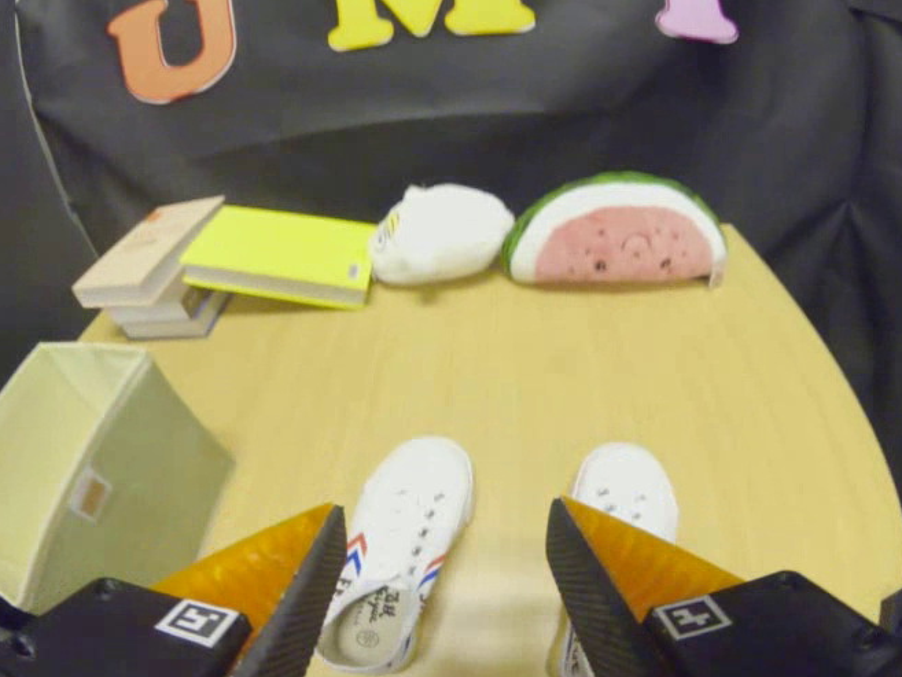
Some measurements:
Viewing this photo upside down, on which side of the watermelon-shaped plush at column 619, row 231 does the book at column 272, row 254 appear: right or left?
right
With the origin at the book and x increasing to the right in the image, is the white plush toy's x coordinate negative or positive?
positive
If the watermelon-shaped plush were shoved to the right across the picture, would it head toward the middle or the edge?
the edge
